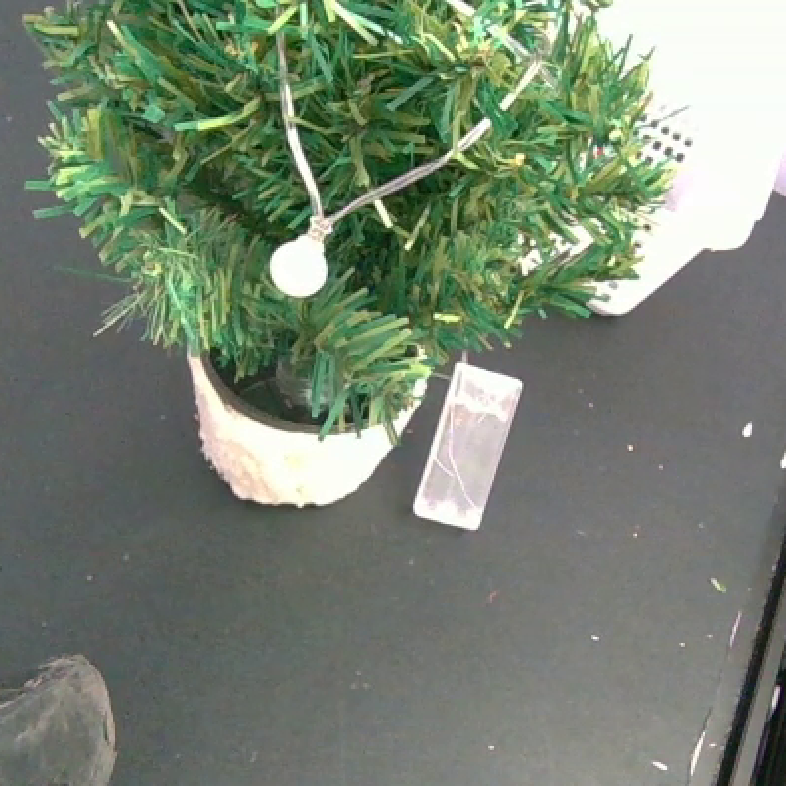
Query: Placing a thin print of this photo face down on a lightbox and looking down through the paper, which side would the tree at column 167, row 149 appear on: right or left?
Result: Right.
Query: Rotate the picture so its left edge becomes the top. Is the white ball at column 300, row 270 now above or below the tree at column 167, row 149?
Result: Below.
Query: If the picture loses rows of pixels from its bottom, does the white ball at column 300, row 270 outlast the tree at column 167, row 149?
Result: No.
